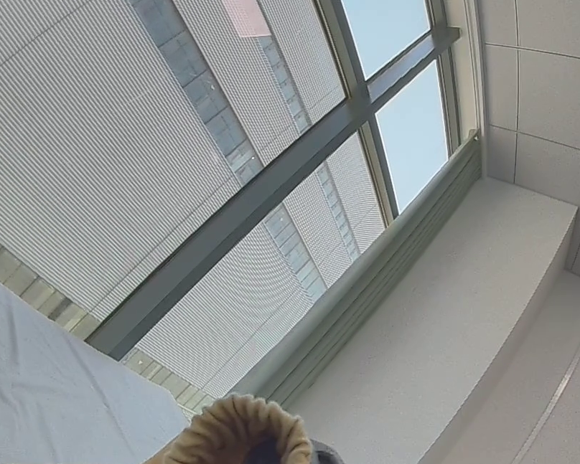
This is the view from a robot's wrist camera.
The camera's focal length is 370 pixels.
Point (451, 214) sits 2.55 m from the camera.
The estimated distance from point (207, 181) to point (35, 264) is 0.72 m.
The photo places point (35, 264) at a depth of 1.10 m.
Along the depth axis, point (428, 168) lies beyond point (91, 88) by 1.41 m.
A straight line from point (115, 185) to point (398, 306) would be 1.74 m long.
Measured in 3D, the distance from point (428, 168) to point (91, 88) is 2.11 m.
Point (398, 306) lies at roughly 2.23 m from the camera.
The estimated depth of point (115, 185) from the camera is 1.22 m.
